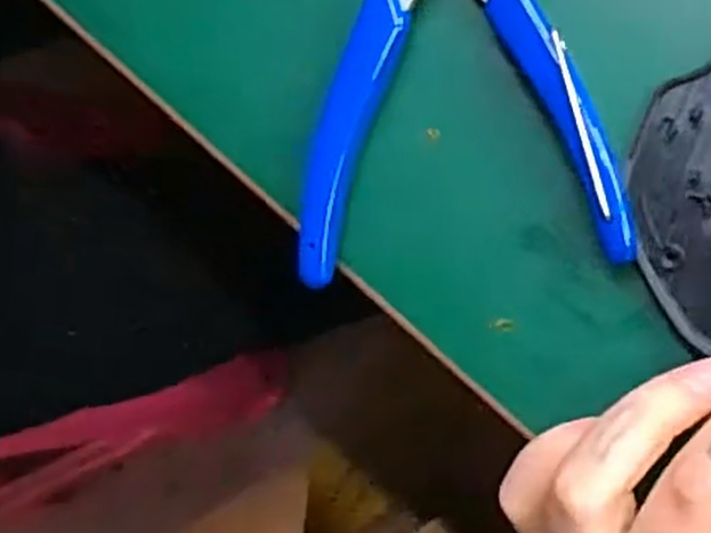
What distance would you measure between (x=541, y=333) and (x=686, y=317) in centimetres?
3.9

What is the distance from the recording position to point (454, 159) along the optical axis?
246 millimetres

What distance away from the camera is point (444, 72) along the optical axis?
245mm

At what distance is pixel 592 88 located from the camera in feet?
0.746

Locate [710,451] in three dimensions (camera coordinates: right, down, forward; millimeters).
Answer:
(82, 43, 199)

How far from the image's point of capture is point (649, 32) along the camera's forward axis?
0.223m

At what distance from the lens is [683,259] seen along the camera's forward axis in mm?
222

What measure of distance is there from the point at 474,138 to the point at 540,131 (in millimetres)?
19

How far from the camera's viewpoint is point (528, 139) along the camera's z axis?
23.6cm

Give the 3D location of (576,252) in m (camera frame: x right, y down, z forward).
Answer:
(0.059, -0.004, 0.232)

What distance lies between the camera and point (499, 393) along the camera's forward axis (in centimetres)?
24.3

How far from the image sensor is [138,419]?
3.127 ft

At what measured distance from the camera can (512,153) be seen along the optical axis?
23.9 cm

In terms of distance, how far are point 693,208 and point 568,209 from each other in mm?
33

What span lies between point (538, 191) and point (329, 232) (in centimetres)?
5.9

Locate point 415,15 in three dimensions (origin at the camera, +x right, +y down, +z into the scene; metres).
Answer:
(0.017, -0.070, 0.245)
